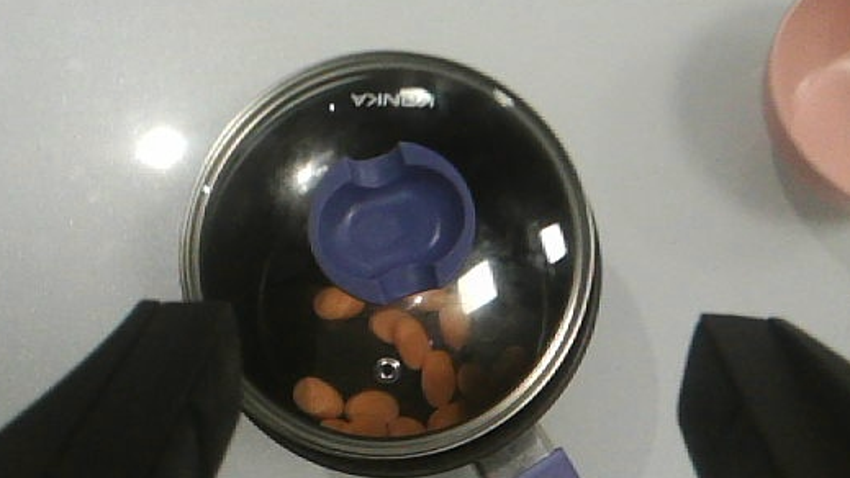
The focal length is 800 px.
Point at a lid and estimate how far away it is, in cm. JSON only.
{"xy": [390, 225], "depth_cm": 29.0}
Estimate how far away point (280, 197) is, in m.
0.340
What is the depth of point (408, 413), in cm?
31.7
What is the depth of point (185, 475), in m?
0.087
